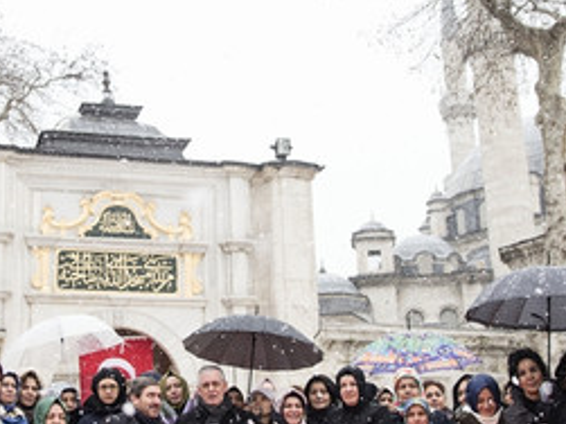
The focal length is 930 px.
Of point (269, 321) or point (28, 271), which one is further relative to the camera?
point (28, 271)

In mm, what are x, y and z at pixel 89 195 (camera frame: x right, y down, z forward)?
(-3186, -277, 14938)

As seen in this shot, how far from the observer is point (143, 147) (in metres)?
16.4

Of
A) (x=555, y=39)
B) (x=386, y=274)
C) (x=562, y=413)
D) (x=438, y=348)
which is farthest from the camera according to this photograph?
(x=386, y=274)

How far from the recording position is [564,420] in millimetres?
5686

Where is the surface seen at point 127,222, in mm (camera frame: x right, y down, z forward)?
(-2562, 167, 15017)

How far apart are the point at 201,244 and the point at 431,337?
5.94 meters

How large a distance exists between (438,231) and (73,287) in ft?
122

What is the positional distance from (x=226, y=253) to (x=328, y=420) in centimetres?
900

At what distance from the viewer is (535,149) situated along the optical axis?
4541cm

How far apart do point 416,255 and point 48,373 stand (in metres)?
34.3

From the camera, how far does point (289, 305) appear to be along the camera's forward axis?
601 inches

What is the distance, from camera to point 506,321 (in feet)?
21.7

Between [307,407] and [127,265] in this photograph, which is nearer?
[307,407]

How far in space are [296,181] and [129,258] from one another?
315cm

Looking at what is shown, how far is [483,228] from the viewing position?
46352 mm

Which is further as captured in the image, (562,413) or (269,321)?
(269,321)

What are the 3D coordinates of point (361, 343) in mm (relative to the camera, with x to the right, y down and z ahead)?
(1369, 2337, 16597)

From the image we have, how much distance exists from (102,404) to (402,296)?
38579mm

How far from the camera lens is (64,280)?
47.3 feet

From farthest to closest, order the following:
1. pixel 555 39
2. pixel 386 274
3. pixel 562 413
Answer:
pixel 386 274
pixel 555 39
pixel 562 413

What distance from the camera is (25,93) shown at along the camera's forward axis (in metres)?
20.5

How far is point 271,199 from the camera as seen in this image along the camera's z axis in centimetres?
1574
